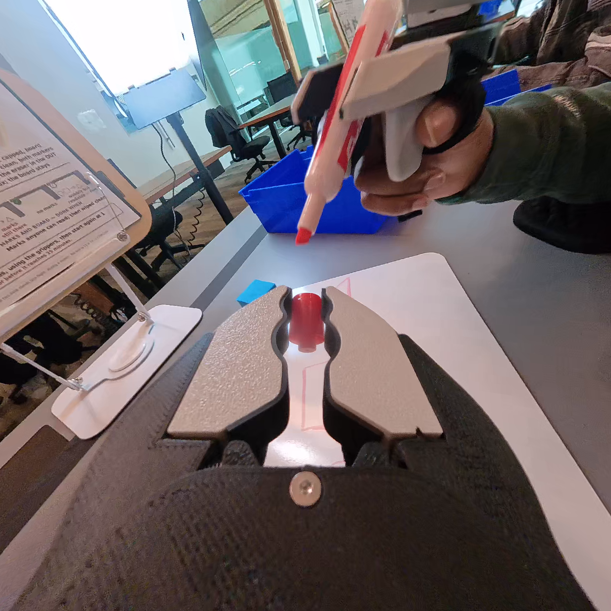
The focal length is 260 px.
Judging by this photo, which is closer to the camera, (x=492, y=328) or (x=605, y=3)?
(x=492, y=328)

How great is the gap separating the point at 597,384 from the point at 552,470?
76 mm

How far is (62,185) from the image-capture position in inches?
13.13

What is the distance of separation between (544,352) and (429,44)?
0.23 m

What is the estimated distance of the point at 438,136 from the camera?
0.451 ft

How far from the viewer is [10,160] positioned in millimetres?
304

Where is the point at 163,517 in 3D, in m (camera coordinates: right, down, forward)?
(-0.025, 0.037, 0.046)

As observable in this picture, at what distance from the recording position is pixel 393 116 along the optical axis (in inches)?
4.90

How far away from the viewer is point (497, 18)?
1.65 metres

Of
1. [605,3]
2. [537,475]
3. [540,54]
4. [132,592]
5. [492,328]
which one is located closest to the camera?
[132,592]

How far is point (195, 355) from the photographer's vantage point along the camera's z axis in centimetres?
8.6

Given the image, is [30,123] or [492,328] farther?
[30,123]

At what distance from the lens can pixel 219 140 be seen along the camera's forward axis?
12.106 feet

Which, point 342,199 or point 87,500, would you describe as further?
point 342,199

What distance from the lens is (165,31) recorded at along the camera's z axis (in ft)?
1.75

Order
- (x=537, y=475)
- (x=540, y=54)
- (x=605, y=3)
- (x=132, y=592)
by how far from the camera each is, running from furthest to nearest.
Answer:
(x=540, y=54), (x=605, y=3), (x=537, y=475), (x=132, y=592)

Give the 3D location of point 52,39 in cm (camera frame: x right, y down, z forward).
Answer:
(-323.3, -340.9, 343.6)

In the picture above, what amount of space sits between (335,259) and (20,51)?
535.2 centimetres

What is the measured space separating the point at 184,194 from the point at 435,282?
1.98 meters

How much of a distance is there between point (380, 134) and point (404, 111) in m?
0.06

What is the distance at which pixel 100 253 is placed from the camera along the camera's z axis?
333 mm

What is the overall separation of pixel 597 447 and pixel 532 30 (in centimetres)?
107.3

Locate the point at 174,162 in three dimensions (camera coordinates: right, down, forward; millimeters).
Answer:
(-2341, -2563, 4762)
